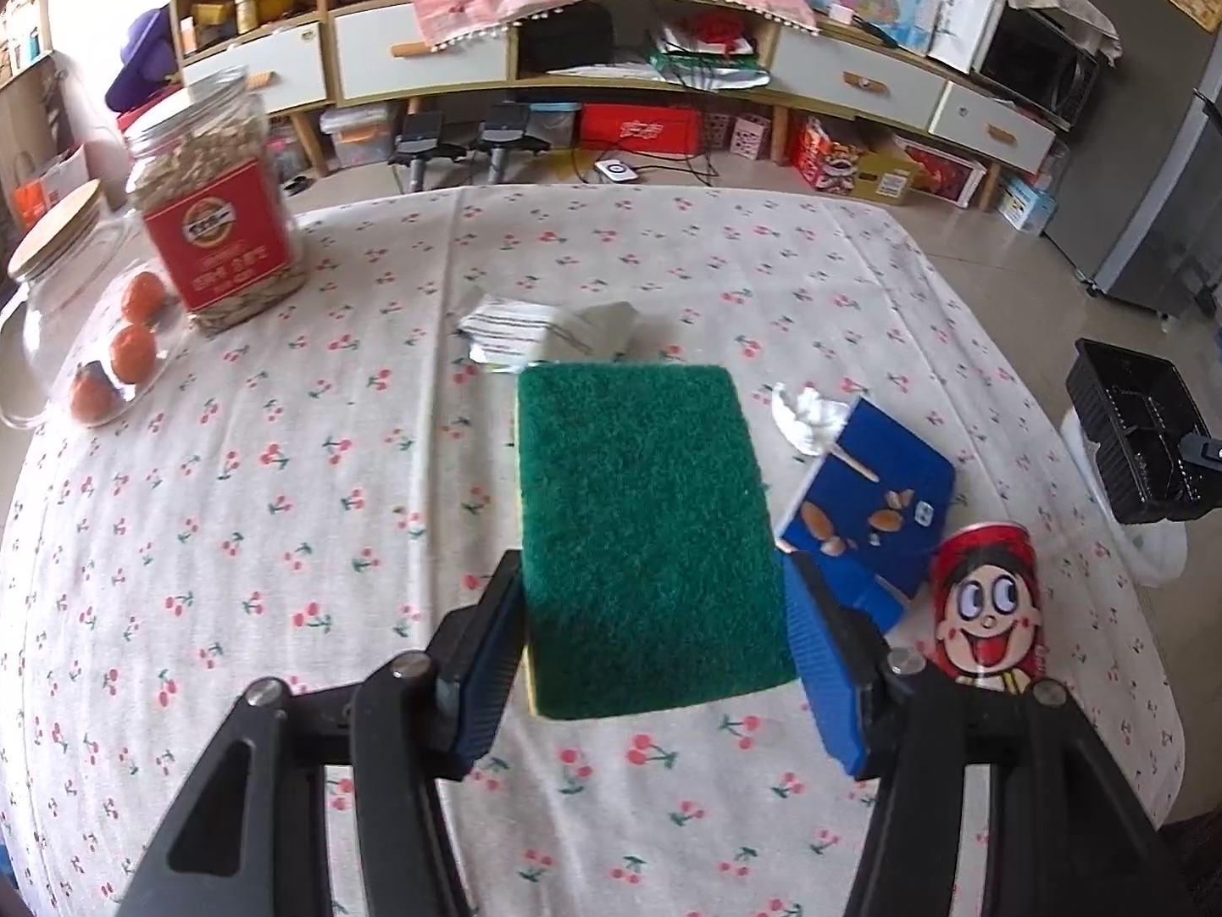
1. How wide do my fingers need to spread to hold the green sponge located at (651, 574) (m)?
0.054 m
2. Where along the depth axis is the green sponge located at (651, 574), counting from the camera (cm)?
10.5 cm
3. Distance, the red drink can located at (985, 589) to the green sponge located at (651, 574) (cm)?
15.5 cm
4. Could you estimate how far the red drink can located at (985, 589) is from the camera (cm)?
17.4 cm
